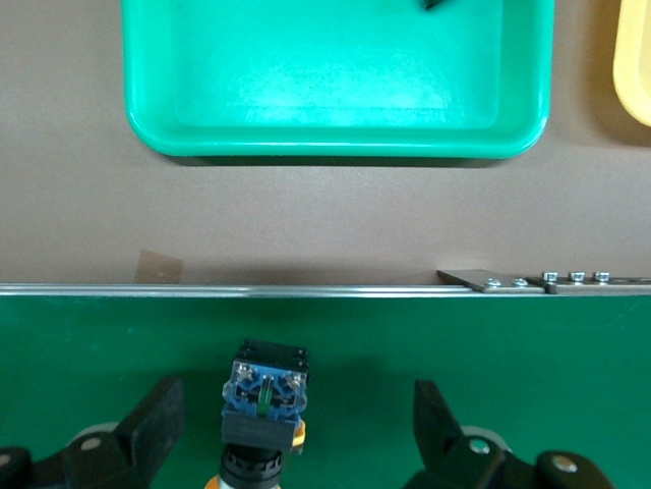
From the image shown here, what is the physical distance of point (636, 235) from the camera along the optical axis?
0.27 metres

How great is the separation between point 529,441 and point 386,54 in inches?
9.49

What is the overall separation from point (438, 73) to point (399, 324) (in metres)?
0.17

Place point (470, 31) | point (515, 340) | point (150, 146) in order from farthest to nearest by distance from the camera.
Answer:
point (470, 31) → point (150, 146) → point (515, 340)

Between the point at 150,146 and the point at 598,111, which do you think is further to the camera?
the point at 598,111

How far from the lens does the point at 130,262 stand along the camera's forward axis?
26.0 centimetres

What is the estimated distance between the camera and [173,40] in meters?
0.25

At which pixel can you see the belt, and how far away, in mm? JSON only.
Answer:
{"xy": [458, 346], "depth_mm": 199}

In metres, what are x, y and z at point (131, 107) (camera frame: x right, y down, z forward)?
(-0.114, -0.081, 0.227)

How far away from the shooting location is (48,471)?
0.334 feet

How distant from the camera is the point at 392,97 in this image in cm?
25.5

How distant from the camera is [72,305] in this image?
7.49 inches

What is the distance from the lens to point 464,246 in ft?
0.87

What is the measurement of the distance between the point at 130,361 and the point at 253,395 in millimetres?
86

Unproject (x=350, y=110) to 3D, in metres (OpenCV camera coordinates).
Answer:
(0.014, -0.088, 0.255)

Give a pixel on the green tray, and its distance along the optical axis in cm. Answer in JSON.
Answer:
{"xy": [336, 144], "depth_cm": 23.2}

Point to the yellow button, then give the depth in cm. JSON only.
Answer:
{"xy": [261, 409], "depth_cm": 14.3}

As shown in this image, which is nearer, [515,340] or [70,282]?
[515,340]

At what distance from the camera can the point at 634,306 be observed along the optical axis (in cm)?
20.1

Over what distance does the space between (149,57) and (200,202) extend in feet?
0.30
